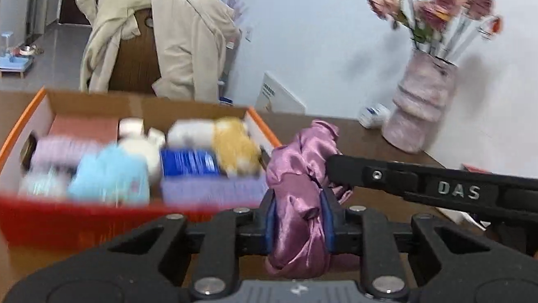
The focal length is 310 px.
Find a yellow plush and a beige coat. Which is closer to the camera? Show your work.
Yellow plush: at (236, 151), depth: about 38.8 cm
Beige coat: at (193, 26), depth: about 97.9 cm
Depths: 38.8 < 97.9
Answer: yellow plush
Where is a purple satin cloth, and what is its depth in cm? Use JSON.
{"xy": [289, 165], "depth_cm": 16.1}
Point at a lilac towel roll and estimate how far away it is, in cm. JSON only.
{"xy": [64, 151], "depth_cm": 26.1}
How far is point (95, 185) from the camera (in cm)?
24.3
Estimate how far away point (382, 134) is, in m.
0.770
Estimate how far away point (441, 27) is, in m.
0.565
